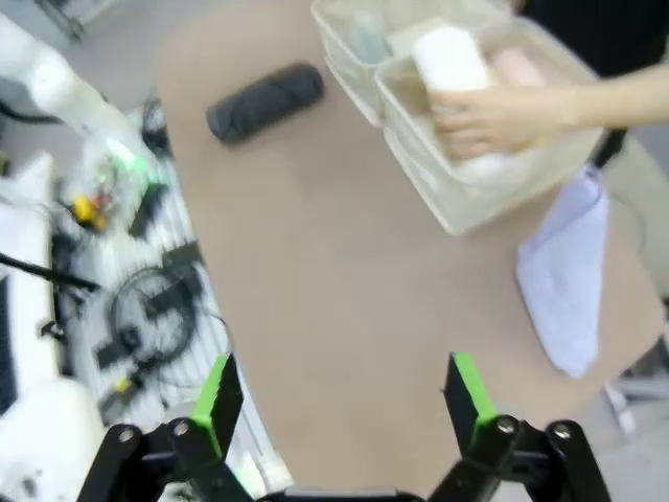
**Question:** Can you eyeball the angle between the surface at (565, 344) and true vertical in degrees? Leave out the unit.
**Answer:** 40

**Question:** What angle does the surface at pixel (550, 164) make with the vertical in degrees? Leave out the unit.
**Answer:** 1

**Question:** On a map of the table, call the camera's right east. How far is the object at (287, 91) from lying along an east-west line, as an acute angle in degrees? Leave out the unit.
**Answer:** 26

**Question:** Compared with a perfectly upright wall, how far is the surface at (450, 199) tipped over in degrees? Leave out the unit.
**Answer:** 1

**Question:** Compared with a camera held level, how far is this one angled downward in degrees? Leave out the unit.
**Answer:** 67

